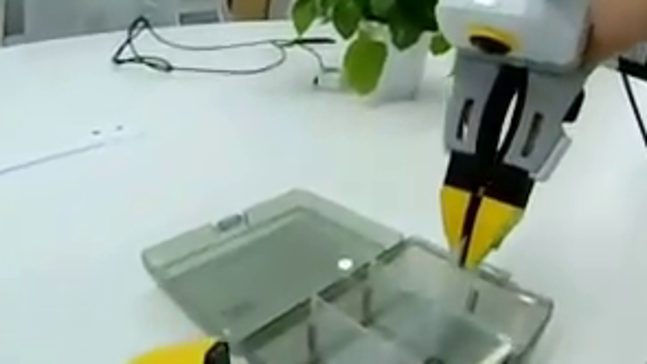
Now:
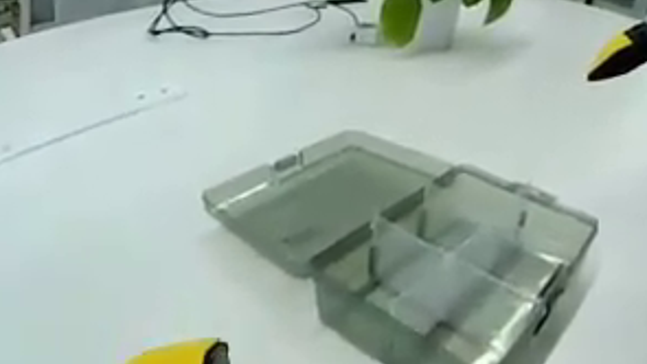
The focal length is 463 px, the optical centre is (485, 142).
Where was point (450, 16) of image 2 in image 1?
[417, 65]
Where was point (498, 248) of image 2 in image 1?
[444, 332]
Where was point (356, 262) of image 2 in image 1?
[290, 342]
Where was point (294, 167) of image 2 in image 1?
[239, 228]
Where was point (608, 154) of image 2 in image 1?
[571, 219]
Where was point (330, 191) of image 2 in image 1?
[272, 258]
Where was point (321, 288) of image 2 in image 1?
out of view
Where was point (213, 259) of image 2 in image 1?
[151, 322]
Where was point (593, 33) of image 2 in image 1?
hidden
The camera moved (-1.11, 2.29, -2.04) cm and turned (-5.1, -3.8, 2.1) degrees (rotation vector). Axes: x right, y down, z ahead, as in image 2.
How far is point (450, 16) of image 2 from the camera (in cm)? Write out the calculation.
Same point in image 1: (417, 65)
Lens distortion: small
Without the rotation = (417, 65) rotated by (5.1, 3.8, -2.1) degrees = (444, 25)
Shift in y = 25 - 16 = 9 px, too small to triangulate
Depth: about 80.1 cm
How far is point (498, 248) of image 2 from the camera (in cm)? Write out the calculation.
Same point in image 1: (444, 332)
Lens distortion: too large to triangulate
Depth: about 34.0 cm
